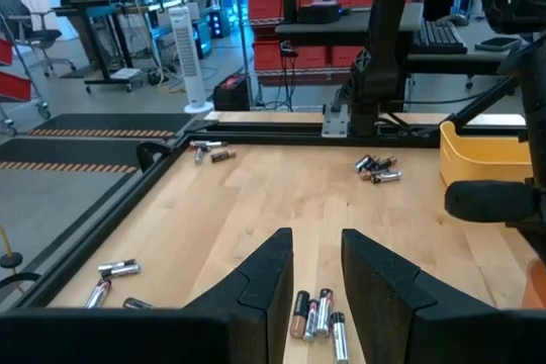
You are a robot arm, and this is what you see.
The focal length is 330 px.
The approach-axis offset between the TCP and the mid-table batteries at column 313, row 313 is 175 millimetres.
